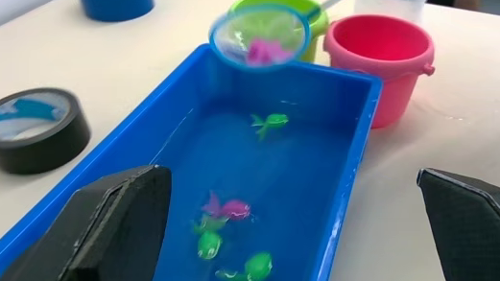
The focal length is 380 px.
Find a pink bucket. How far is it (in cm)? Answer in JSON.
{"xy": [387, 47], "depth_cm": 44.0}
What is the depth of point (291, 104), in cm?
39.0
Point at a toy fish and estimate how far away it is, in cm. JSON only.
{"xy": [259, 266], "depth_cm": 27.7}
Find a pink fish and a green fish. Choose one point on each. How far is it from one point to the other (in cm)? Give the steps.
Pink fish: at (235, 210), depth ≈ 32.0 cm
Green fish: at (210, 242), depth ≈ 29.0 cm
Difference in the image plane ≈ 2.5 cm
Depth difference = 32.0 − 29.0 = 3.0 cm
Straight-line distance = √(difference in the image plane² + depth difference²) = √(2.5² + 3.0²) = 3.9 cm
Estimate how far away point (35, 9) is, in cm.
67.2
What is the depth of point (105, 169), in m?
0.291
